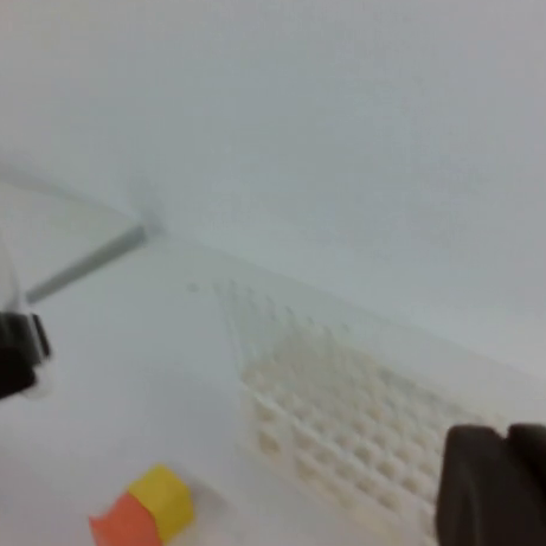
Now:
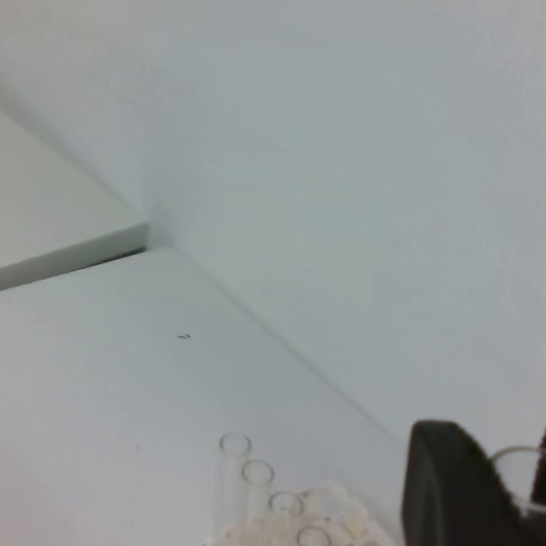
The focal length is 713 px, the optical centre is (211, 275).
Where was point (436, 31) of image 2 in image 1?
[273, 5]
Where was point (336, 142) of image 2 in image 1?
[242, 103]
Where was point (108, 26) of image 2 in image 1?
[66, 82]
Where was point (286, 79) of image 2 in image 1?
[196, 73]
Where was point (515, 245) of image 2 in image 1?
[370, 126]
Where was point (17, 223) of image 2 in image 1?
[40, 245]
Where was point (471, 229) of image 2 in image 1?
[342, 126]
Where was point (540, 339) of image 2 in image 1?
[408, 183]
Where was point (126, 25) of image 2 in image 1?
[78, 77]
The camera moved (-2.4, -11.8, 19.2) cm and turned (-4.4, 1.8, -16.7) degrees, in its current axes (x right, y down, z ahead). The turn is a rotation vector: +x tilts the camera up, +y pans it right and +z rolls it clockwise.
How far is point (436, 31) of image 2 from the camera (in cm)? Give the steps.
In image 1: (273, 5)
Lens distortion: small
With the camera's turn undone = (273, 5) rotated by (4.4, -1.8, 16.7) degrees = (337, -30)
Disparity in x = 337 - 436 = -99 px
Pixels from centre = 337 - 211 = 126 px
Depth = (focal length * move right - pixels from centre * move ahead) / disparity = (713 * (-2.4) - 126 * 19.2) / (-99) = (-1711.2 - 2419.2) / (-99) = -4130.4 / (-99) = 41.7 cm
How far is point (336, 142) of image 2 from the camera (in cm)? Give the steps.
In image 1: (242, 103)
Lens distortion: small
With the camera's turn undone = (242, 103) rotated by (4.4, -1.8, 16.7) degrees = (277, 58)
Disparity in y = 58 - 142 = -84 px
Pixels from centre = 58 - 275 = -217 px
Depth = (focal length * move down - pixels from centre * move ahead) / disparity = (713 * (-11.8) - (-217) * 19.2) / (-84) = (-8413.4 - (-4166.4)) / (-84) = -4247 / (-84) = 50.6 cm
